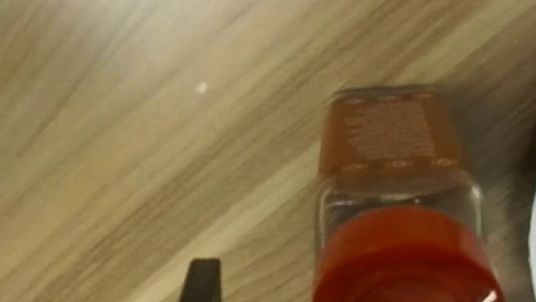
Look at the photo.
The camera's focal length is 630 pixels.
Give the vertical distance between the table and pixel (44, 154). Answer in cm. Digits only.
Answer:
0.0
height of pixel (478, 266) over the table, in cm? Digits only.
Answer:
10.5
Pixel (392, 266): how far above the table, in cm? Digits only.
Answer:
10.6
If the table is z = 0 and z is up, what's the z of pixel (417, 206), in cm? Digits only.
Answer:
8.9
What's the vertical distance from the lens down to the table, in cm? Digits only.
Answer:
22.1
